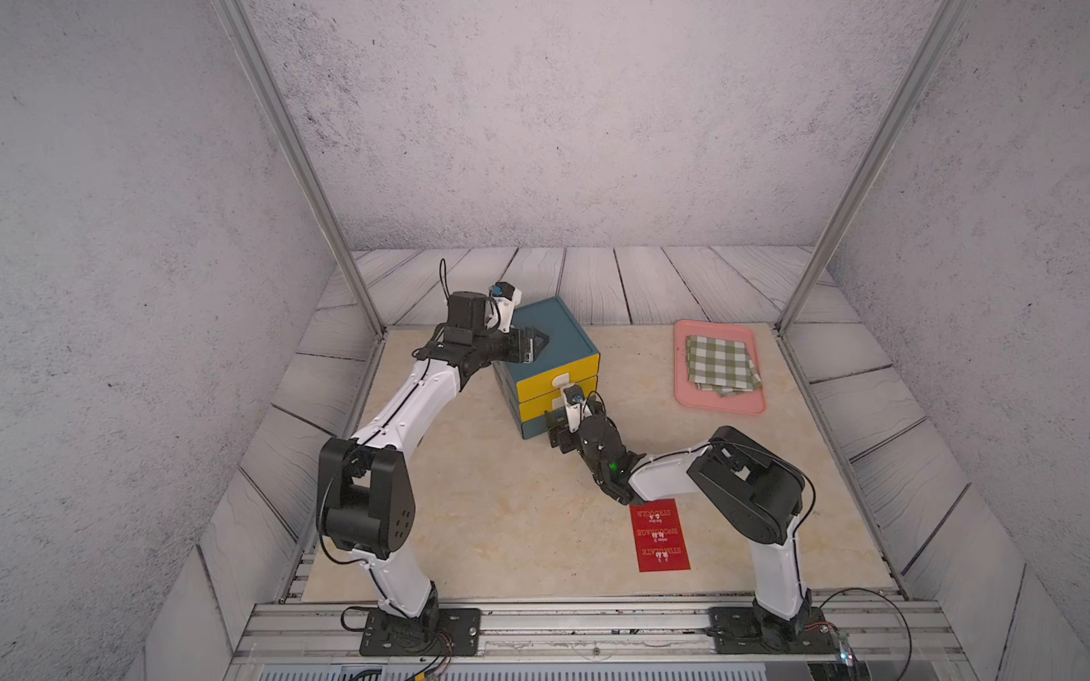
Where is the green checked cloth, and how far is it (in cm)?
(719, 365), 112.5 cm
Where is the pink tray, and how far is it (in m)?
(753, 402), 1.064 m
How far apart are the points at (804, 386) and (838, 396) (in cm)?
10.8
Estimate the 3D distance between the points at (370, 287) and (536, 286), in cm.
45.2
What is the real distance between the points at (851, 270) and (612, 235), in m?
0.559
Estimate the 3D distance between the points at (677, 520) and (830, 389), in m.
0.537
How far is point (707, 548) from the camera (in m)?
0.842
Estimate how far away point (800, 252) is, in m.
1.087
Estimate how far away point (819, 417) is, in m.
1.091
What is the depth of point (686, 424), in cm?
103.2
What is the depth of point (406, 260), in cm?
110.8
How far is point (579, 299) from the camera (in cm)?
121.0
